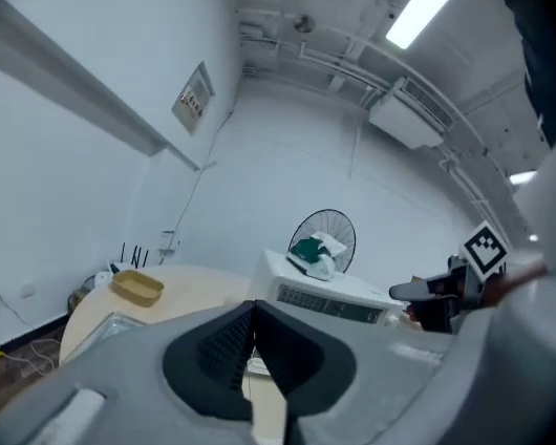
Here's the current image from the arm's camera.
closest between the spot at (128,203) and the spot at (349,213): The spot at (128,203).
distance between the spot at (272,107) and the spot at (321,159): 1.0m.
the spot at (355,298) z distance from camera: 0.3m.
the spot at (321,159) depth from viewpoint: 1.9m.
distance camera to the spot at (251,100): 1.8m.
